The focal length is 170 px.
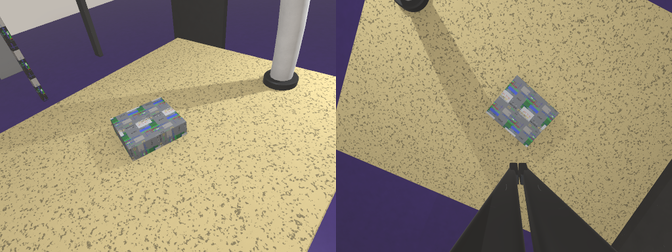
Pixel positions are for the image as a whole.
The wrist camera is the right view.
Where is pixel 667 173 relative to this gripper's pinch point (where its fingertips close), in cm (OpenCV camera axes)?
(50.4, 11.2, 37.9)

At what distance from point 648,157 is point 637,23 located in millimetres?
357

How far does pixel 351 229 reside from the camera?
1.475 meters

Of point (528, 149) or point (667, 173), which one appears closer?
point (528, 149)

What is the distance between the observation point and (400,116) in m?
0.477

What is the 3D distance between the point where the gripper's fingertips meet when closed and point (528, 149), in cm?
33.4

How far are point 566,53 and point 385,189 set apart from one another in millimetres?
1648

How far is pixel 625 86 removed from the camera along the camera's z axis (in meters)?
0.444

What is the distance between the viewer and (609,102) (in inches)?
17.85

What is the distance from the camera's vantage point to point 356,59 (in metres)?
0.451

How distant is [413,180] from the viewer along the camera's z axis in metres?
0.513

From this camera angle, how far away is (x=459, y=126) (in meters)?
0.478

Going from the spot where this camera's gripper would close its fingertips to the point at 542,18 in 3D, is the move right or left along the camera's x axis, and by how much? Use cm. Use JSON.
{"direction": "right", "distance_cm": 8.4}

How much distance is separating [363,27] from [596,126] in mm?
670

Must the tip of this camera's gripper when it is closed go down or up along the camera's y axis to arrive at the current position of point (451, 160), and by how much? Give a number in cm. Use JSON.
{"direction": "down", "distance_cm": 6.5}

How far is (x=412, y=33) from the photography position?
435mm

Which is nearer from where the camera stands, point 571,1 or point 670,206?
point 571,1

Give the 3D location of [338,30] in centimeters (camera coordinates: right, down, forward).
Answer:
(-114.5, -65.9, 117.1)

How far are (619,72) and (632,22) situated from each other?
118 millimetres

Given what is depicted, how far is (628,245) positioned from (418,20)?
0.916 metres

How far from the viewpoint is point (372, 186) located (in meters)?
1.389

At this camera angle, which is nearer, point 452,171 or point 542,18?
point 542,18

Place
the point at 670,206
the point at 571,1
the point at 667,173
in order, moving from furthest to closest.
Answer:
the point at 667,173, the point at 670,206, the point at 571,1

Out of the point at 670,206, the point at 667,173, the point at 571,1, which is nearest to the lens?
the point at 571,1

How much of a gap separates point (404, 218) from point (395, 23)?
156.8 cm

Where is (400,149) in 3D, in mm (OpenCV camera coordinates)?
(-304, 69, 496)

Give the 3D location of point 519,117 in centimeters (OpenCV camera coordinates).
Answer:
(3.8, -2.1, 42.7)
